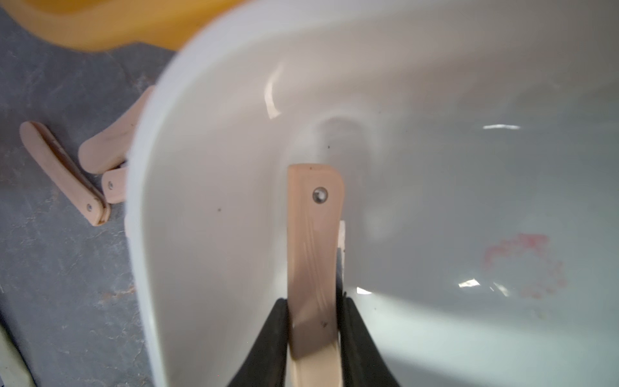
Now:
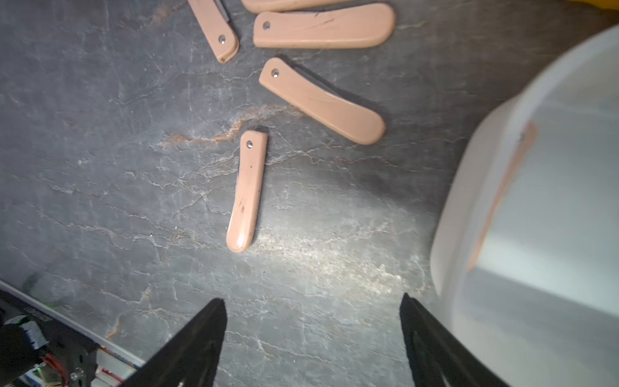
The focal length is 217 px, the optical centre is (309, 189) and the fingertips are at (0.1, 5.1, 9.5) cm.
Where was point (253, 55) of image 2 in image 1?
[122, 208]
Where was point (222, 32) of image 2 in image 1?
[87, 201]
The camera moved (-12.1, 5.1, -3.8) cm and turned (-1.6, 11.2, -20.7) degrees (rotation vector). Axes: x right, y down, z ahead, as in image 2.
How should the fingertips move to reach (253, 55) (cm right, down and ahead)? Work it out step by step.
Match in image 1: (122, 208)
Lens distortion: small
With the camera's turn undone = (122, 208) rotated by (1.6, -11.2, 20.7) degrees = (40, 114)
Parallax in x = 40 - 253 = -213 px
Pixels from centre = 40 - 309 = -269 px
Depth = (focal length × move right - pixels from centre × move ahead) / parallax = (217 × (-12.1) - (-269) × (-3.8)) / (-213) = (-2625.7 - 1022.2) / (-213) = -3647.9 / (-213) = 17.1 cm
Right of the camera ≈ -4.4 cm
Down from the camera ≈ -9.8 cm
From the fingertips = (right, down, depth) - fingertips = (-4.4, -9.8, 17.1) - (0.1, 5.1, 9.5) = (-4.5, -14.9, 7.6) cm
Would the fingertips close on that exact spot? no
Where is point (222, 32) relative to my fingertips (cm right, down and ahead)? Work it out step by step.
Match in image 1: (87, 201)
Lens distortion: small
With the camera's turn undone = (87, 201) rotated by (1.6, -11.2, 20.7) degrees = (-8, 87)
Parallax in x = -8 - 222 = -230 px
Pixels from centre = -8 - 309 = -317 px
Depth = (focal length × move right - pixels from centre × move ahead) / parallax = (217 × (-12.1) - (-317) × (-3.8)) / (-230) = (-2625.7 - 1204.6) / (-230) = -3830.3 / (-230) = 16.7 cm
Right of the camera ≈ -6.7 cm
Down from the camera ≈ -11.3 cm
From the fingertips = (right, down, depth) - fingertips = (-6.7, -11.3, 16.7) - (0.1, 5.1, 9.5) = (-6.8, -16.4, 7.2) cm
Would the fingertips close on that exact spot? no
